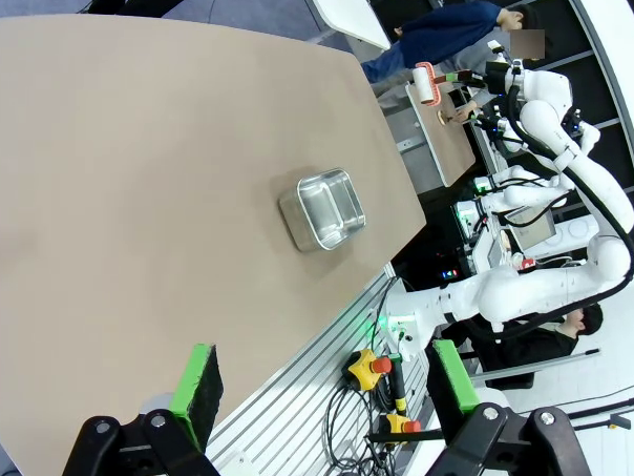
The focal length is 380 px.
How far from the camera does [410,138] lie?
6.732 ft

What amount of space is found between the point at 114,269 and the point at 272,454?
485mm

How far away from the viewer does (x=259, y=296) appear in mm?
551

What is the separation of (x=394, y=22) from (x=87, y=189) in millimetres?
4067

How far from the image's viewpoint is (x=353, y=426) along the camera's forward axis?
2.830 ft

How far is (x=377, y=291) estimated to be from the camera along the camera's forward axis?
44.12 inches

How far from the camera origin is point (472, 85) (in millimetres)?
913

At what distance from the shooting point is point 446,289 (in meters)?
1.037

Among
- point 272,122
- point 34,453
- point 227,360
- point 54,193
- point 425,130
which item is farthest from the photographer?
point 425,130

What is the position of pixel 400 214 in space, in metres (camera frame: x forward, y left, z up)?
(1.040, -0.232, 0.065)

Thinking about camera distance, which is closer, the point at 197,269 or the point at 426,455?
the point at 197,269

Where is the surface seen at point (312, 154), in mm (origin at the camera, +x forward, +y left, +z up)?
(767, 10, 170)

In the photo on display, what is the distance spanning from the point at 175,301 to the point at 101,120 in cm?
24.7

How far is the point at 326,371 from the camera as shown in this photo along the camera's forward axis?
0.854 m

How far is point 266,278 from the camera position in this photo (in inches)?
22.57

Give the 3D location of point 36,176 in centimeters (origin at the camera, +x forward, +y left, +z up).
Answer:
(33.0, 30.4, 6.9)

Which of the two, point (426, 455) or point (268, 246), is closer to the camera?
point (268, 246)

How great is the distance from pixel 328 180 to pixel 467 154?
2243 mm

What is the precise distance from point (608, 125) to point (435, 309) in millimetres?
3649

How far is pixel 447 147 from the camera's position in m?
2.212

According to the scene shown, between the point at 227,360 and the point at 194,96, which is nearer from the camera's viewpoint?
the point at 227,360

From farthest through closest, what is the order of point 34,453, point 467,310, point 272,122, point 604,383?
point 604,383
point 467,310
point 272,122
point 34,453

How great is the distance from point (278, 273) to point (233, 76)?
36.2cm
